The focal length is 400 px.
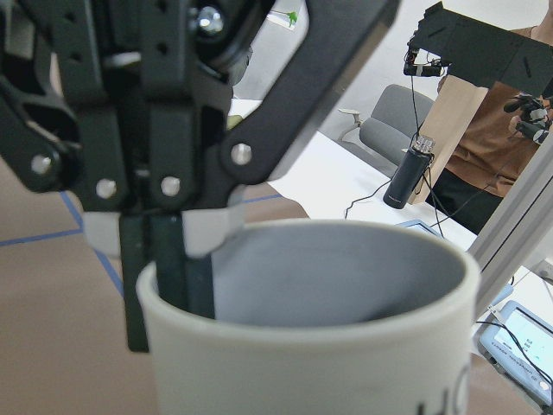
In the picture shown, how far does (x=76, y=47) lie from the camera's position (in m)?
0.11

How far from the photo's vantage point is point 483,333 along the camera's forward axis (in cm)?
78.9

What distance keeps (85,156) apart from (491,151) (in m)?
1.55

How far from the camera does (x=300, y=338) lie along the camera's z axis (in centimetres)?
7.0

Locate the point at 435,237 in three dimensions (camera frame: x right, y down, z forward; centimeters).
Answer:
(4.6, 0.9, 11.7)

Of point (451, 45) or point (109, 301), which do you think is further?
point (451, 45)

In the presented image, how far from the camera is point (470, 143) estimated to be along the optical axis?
4.830 feet

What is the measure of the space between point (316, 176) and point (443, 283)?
3.757 ft

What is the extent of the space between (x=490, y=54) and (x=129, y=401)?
1148 mm

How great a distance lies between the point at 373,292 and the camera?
136 mm

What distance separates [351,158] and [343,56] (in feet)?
4.62

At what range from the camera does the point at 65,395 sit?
1.242 feet

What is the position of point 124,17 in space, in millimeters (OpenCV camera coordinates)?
(-42, -52, 109)

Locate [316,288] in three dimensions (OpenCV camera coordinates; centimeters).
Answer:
(1.4, 2.9, 14.2)

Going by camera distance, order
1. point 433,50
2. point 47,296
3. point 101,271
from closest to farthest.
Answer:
point 47,296 < point 101,271 < point 433,50

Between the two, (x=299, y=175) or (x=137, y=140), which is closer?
(x=137, y=140)

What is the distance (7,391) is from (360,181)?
1125 mm

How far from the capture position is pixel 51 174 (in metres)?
0.12

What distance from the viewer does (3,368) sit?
0.38m

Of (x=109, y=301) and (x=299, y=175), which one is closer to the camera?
(x=109, y=301)

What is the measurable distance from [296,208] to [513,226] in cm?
40.3

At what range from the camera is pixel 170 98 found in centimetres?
10.7

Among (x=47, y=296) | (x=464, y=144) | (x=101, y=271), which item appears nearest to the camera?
(x=47, y=296)
